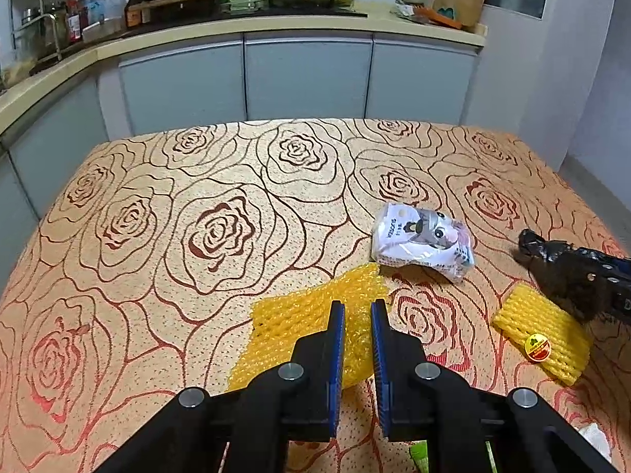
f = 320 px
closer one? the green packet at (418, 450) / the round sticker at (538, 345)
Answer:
Of the green packet at (418, 450) and the round sticker at (538, 345), the one in front from the camera's view is the green packet.
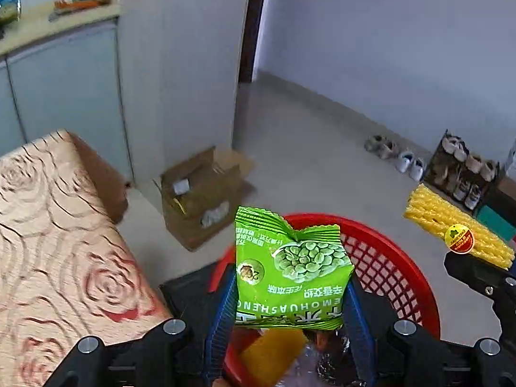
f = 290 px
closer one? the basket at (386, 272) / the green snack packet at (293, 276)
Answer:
Of the basket at (386, 272) and the green snack packet at (293, 276), the one in front from the camera's view is the green snack packet.
